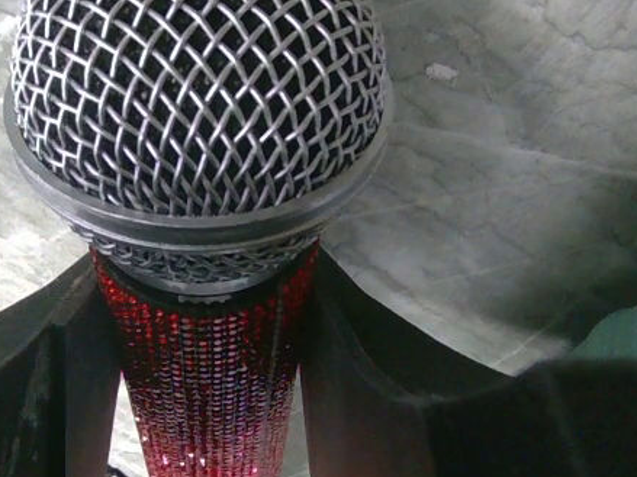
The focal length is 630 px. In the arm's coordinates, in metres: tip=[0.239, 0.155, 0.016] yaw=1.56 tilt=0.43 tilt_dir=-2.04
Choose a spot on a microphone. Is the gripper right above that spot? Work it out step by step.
Microphone: at (196, 113)
Where the gripper would land: (212, 248)
Gap right in the picture ≈ 0.016 m, after correcting for the viewing angle (in raw pixels, the point is left of the landing spot)
Gap up in the picture ≈ 0.065 m
Picture right, in the arm's axes = (cos(yaw), sin(yaw)) = (cos(1.56), sin(1.56)) = (0.011, 1.000)
Picture up, in the arm's axes = (-sin(yaw), cos(yaw)) = (-1.000, 0.011)
Move = gap right × picture right + gap up × picture up = 0.016 × (0.011, 1.000) + 0.065 × (-1.000, 0.011) = (-0.065, 0.017) m
New position = tip + move = (0.239, 0.155) + (-0.065, 0.017) = (0.174, 0.172) m
Distance to move = √((-0.065)² + 0.017²) = 0.067 m
Lined up (within 0.02 m)? 0.067 ≥ 0.02, so no
